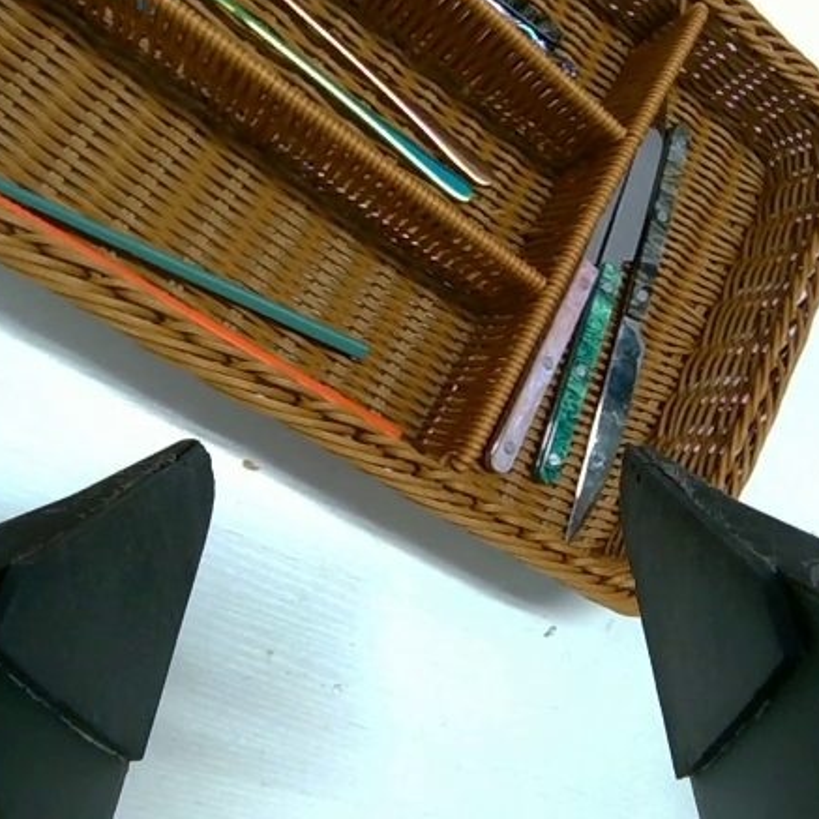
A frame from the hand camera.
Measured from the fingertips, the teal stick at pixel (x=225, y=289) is 18.2 cm away.
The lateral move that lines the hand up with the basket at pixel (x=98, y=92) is 13.2 cm to the left.
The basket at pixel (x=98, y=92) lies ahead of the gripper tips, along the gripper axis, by 19.0 cm.
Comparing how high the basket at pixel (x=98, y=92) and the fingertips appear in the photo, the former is higher.
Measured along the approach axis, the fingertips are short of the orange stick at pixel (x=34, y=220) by 11.7 cm.
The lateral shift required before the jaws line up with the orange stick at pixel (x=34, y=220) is 13.4 cm to the left.
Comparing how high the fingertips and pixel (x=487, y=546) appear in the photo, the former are higher.
